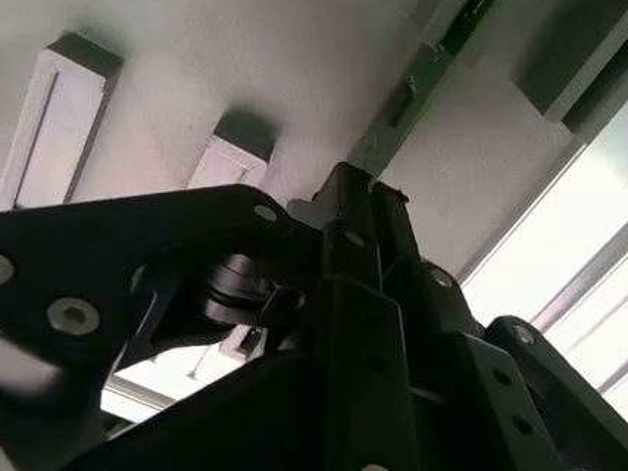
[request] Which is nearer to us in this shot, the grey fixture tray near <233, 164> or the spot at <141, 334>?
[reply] The spot at <141, 334> is closer to the camera.
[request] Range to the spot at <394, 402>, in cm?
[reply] It's roughly 7.9 cm from the lens.
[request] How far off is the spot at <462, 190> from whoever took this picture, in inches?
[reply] 7.0 in or so.
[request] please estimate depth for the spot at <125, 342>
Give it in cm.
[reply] Around 7.4 cm.
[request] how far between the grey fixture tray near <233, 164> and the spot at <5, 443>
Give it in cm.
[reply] Around 10.7 cm, point to point.
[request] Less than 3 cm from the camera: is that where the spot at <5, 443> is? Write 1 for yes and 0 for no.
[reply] 0
